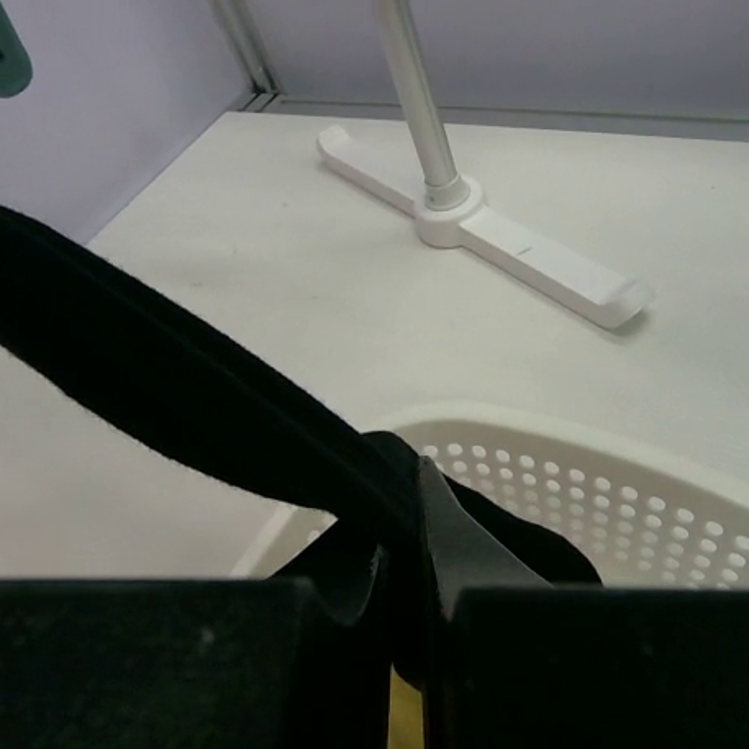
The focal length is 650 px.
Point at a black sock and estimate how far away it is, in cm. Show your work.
Pixel: (107, 369)
Edge pixels: (124, 430), (196, 316)
Size in pixels = √((196 − 124)² + (430 − 316)²) = 135 px
Physical size ≈ 2.1 cm
Distance = focal length × physical size / size in pixels = 650 × 2.1 / 135 = 10.1 cm
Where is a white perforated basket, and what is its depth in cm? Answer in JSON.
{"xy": [680, 492], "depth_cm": 24.9}
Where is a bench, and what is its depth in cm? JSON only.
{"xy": [715, 213], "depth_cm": 44.9}
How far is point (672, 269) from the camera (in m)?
0.428
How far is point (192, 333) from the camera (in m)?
0.105
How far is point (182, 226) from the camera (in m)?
0.622
